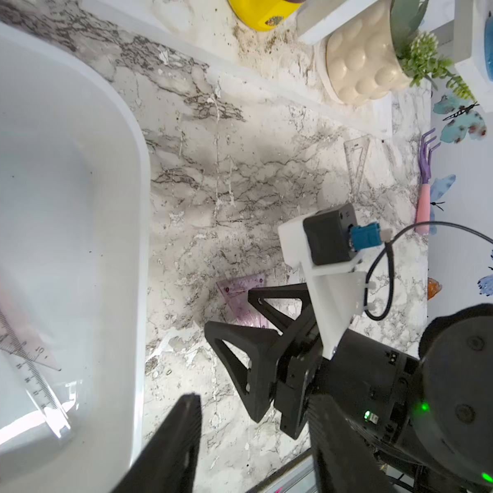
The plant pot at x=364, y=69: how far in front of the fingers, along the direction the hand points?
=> About 32.4 cm, forward only.
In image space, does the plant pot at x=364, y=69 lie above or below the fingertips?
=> The plant pot at x=364, y=69 appears above the fingertips in the camera image.
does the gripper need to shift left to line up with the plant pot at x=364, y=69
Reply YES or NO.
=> NO
